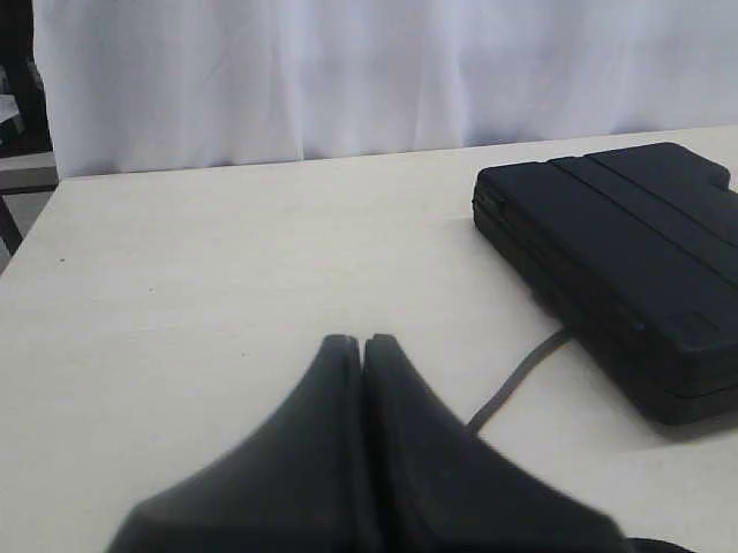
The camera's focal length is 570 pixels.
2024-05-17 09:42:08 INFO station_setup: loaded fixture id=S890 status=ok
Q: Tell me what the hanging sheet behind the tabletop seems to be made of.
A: Thin fabric
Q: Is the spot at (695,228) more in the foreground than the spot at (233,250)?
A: yes
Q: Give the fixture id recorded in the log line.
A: S890
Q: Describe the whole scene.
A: A pale tabletop fills most of the view, with a dark, boxy object on the right and a dark cable running beside it. Two dark gripper fingers reach in from the bottom, out of focus. A whitish curtain hangs behind the table, and some dark items are partly visible at the far left.
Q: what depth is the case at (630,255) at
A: 36.4 centimeters
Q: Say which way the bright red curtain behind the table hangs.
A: The curtain isn't bright red but whitish, and it hangs straight down.
